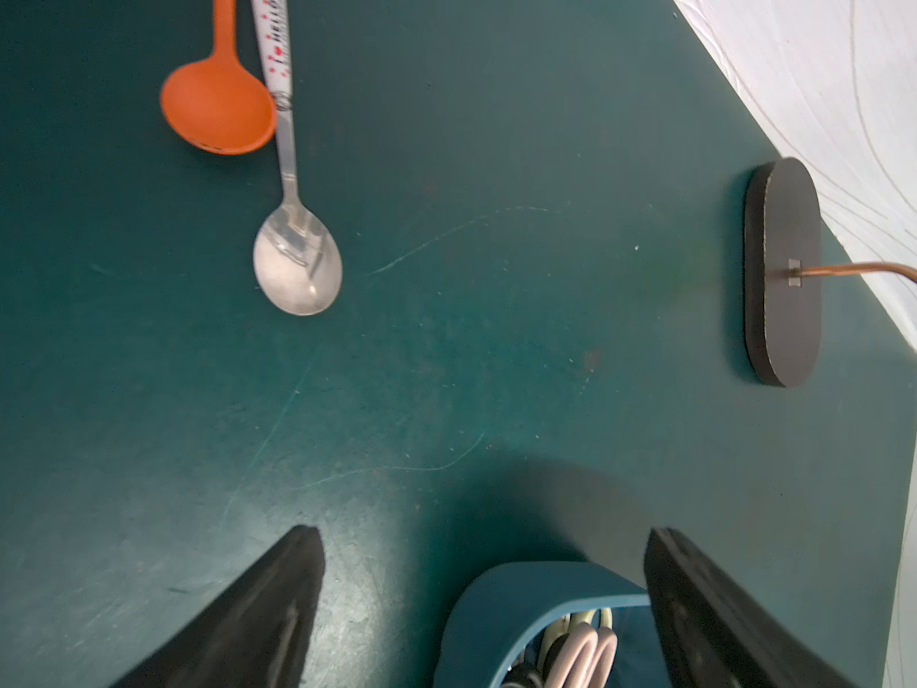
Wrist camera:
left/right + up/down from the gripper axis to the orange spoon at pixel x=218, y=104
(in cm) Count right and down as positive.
-11.3, -9.6
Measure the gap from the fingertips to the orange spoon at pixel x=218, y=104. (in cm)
19.3
